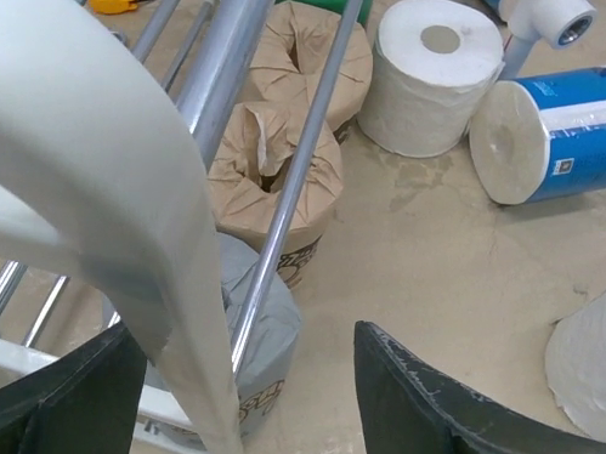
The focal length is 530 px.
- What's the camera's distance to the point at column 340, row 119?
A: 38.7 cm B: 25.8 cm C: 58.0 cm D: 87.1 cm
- A
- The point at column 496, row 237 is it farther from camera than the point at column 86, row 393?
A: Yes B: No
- A
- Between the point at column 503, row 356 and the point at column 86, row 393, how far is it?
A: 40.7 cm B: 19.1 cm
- A
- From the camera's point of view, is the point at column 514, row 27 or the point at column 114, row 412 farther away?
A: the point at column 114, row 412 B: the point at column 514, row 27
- B
